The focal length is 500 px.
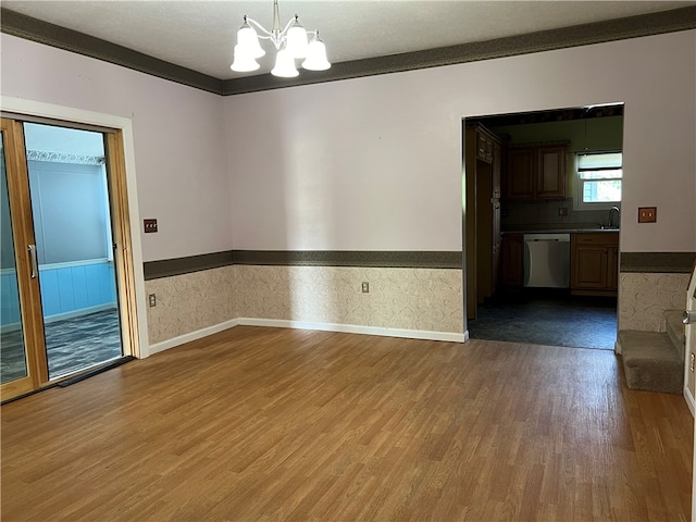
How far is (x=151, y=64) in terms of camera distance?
4.33 meters

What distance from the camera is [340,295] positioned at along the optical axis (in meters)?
4.95

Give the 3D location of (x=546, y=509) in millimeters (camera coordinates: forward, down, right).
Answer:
(1995, 998, 797)

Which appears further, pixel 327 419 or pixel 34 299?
pixel 34 299

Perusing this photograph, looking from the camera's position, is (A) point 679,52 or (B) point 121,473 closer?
(B) point 121,473

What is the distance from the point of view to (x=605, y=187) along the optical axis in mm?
6941

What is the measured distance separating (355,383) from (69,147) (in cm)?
309

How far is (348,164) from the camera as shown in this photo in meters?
4.76

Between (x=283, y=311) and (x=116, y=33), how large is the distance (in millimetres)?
2899

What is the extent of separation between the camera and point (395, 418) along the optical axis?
2.91 meters

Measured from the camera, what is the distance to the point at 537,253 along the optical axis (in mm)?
6688

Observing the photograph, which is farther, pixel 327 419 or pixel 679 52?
pixel 679 52

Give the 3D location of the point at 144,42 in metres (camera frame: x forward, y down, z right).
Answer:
(3.96, -1.74, -1.63)

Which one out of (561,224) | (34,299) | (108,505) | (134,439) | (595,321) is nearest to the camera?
(108,505)

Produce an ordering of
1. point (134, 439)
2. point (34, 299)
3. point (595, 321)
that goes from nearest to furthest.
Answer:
point (134, 439), point (34, 299), point (595, 321)

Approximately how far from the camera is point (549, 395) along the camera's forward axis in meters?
3.18

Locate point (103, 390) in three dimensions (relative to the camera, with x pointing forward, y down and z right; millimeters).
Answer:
(3494, 914, -1717)

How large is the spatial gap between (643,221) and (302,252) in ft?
9.88

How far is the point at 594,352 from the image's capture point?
4.03 meters

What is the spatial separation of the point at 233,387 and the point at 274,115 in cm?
282

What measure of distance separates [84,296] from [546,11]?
189 inches

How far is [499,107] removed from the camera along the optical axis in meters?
4.18

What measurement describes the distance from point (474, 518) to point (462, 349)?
7.73 feet
